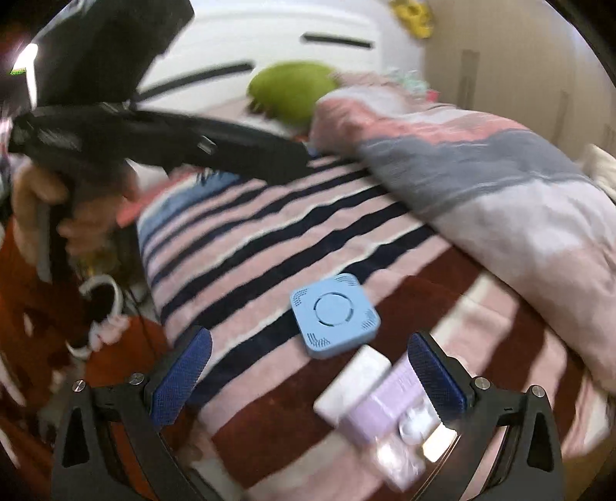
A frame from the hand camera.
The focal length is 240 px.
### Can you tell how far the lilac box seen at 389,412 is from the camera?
roughly 16.8 cm

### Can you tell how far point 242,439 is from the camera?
roughly 18.0 cm

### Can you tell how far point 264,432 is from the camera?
roughly 18.5 cm

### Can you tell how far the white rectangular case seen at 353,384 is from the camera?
roughly 20.1 cm

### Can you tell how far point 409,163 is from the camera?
roughly 38.4 cm

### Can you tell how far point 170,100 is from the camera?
roughly 64.0 cm

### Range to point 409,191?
roughly 38.3 cm

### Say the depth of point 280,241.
roughly 36.1 cm

